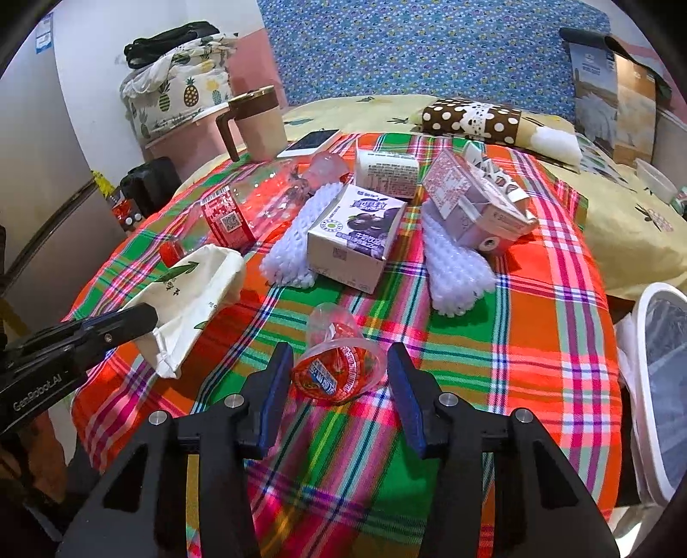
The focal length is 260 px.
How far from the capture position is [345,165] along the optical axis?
0.637 feet

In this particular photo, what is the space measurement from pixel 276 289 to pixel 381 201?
0.076 meters

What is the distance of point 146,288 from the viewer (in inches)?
3.95

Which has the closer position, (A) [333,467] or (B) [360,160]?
(A) [333,467]

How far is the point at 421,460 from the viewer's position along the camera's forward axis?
0.075 metres

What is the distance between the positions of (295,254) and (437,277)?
0.234ft

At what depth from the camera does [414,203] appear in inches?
7.04

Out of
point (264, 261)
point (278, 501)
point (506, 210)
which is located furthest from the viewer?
point (264, 261)

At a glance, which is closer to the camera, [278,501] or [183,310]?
[278,501]

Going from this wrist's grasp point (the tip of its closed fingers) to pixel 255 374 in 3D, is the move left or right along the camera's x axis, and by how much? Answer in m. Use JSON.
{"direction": "left", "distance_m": 0.030}

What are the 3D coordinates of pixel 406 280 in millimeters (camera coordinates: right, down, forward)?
(35, -7, 130)

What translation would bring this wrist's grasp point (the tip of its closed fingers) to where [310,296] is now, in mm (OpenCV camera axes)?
(-15, -35, 6)

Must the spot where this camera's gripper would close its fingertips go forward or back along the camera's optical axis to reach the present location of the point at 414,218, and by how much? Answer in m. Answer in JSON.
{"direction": "forward", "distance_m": 0.039}

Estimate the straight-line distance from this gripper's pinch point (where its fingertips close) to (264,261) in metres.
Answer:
0.070

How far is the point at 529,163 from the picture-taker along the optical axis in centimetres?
21.1

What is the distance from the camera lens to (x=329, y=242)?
0.386ft

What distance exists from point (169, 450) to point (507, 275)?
0.162 m

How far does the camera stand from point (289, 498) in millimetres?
72

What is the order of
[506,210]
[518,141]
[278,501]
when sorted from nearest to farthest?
[278,501], [506,210], [518,141]

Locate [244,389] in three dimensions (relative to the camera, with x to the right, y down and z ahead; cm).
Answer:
(-3.1, 3.2, 8.0)

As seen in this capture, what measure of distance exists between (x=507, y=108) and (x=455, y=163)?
20.23 inches

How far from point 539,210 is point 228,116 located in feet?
1.101

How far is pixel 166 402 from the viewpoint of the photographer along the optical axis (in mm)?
106

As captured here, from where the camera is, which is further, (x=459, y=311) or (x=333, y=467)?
(x=459, y=311)

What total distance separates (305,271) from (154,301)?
78 millimetres

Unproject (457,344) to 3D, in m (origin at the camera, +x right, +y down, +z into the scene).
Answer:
(0.051, 0.022, 0.103)

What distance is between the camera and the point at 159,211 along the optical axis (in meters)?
0.258
